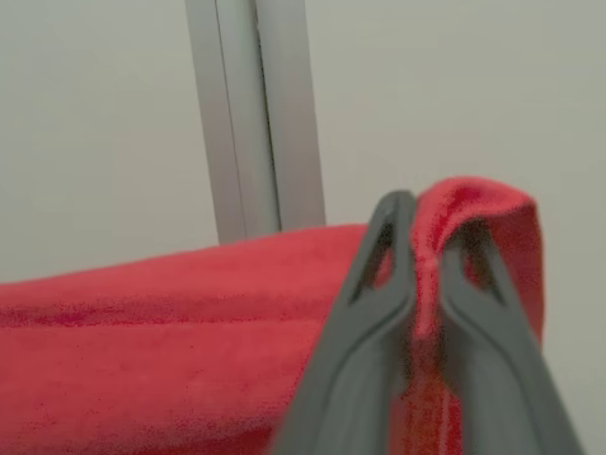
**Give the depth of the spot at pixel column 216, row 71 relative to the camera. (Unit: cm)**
37.8cm.

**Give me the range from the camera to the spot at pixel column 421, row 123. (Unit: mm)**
349mm.

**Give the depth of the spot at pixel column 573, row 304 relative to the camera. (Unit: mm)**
353mm.

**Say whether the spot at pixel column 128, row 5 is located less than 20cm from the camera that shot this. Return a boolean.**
False

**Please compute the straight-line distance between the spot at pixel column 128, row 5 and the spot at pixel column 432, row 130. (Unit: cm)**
19.3cm.

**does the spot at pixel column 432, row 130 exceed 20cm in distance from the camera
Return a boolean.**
True

